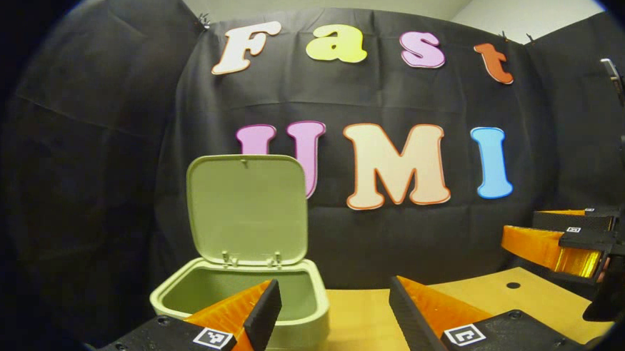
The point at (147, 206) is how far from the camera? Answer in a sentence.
The image puts the point at (147, 206) at a depth of 66.3 cm.
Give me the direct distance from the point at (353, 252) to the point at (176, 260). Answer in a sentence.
The 3D distance between the point at (353, 252) and the point at (176, 260) comes to 71.2 cm.
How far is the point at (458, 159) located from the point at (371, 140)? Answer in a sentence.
The point at (458, 159) and the point at (371, 140) are 30.7 cm apart.
